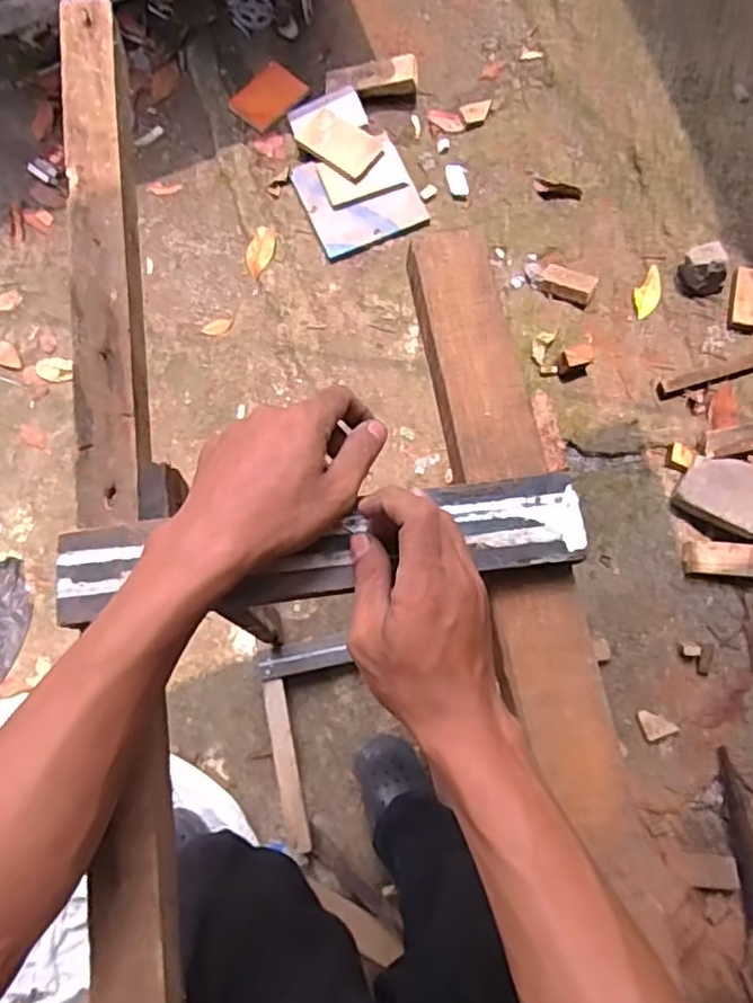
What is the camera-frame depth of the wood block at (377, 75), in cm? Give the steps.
Edges: (325, 84), (418, 74)
Actual span across the view ≈ 22.0 cm
Span in pixels = √((418 − 325)² + (84 − 74)²) = 94 px
Focal length ≈ 680 px
Distance = focal length × actual span ÷ span in pixels = 680 × 22.0 ÷ 94 = 159.1 cm
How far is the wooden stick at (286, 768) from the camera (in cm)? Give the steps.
Edges: (271, 679), (302, 856)
Actual span across the view ≈ 32.7 cm
Span in pixels = √((302 − 271)² + (856 − 679)²) = 180 px
Distance = focal length × actual span ÷ span in pixels = 680 × 32.7 ÷ 180 = 123.5 cm
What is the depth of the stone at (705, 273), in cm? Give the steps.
Edges: (704, 243), (704, 298)
Actual span across the view ≈ 11.6 cm
Span in pixels = 298 − 243 = 55 px
Distance = focal length × actual span ÷ span in pixels = 680 × 11.6 ÷ 55 = 143.4 cm
